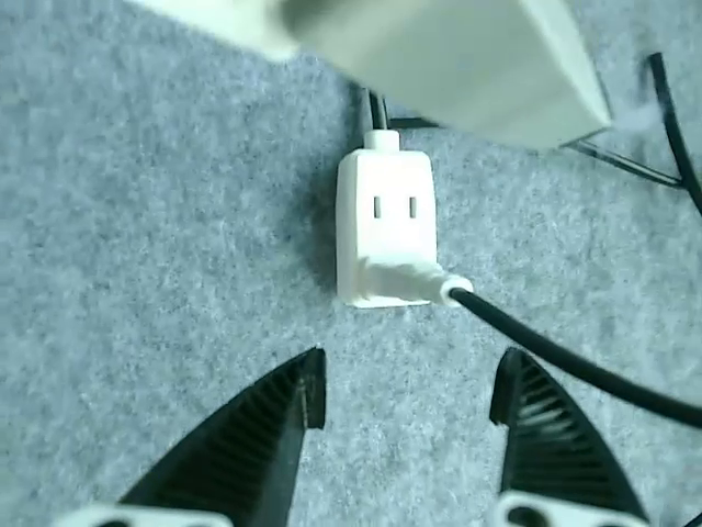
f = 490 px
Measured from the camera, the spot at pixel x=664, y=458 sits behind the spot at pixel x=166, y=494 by 5.7 in.
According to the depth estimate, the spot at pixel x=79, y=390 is 6.0 in from the camera.
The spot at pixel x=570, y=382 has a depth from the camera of 7.9 in.
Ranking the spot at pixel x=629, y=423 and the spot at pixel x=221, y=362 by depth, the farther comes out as the spot at pixel x=629, y=423.
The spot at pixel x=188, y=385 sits 6.3 in from the camera.
